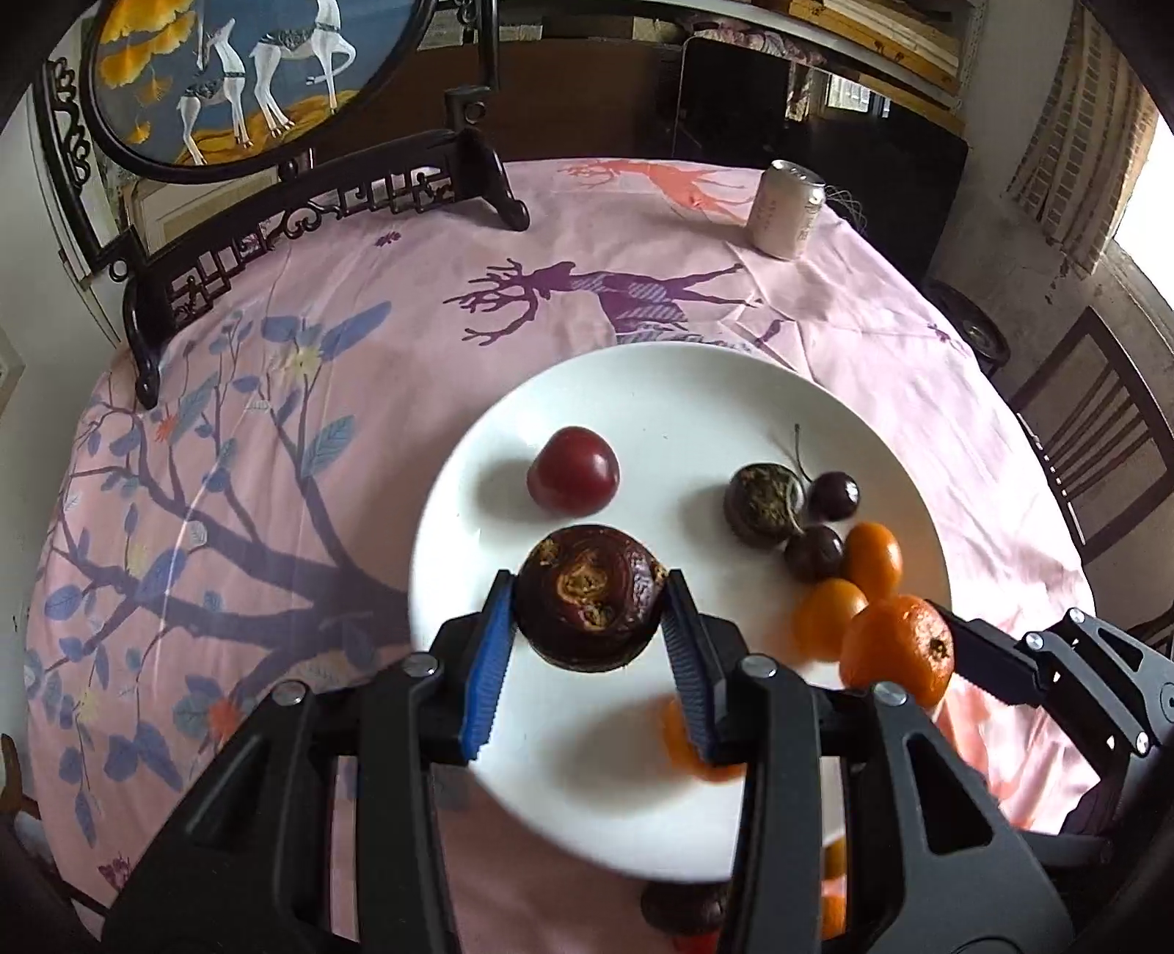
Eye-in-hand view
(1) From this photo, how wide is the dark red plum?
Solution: 0.038m
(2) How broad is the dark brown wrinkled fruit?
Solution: 0.035m
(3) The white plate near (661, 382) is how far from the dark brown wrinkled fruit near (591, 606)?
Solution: 0.162m
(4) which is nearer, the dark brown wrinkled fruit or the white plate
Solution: The dark brown wrinkled fruit
